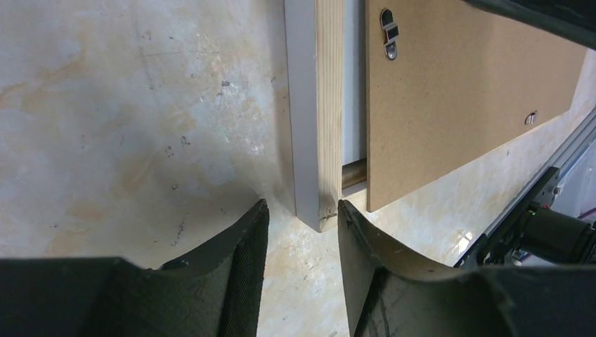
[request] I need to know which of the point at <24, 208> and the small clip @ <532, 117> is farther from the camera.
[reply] The small clip @ <532, 117>
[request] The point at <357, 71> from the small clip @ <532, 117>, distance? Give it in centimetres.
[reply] 21.6 centimetres
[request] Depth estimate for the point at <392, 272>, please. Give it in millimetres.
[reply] 64 millimetres
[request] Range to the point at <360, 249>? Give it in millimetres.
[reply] 92 millimetres
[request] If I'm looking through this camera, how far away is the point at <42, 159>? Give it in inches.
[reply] 3.8 inches
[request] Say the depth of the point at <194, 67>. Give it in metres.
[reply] 0.114 metres
